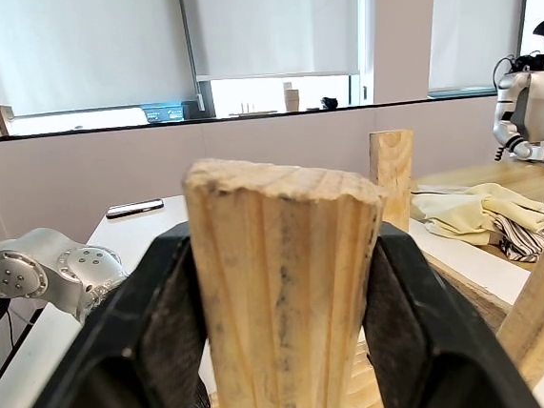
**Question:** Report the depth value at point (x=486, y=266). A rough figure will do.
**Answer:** Around 418mm

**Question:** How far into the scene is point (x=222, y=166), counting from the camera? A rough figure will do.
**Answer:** Around 70mm

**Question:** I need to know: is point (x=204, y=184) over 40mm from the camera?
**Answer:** Yep

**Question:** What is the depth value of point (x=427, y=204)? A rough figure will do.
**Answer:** Around 565mm

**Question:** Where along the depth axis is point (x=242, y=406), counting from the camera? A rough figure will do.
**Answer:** Around 81mm

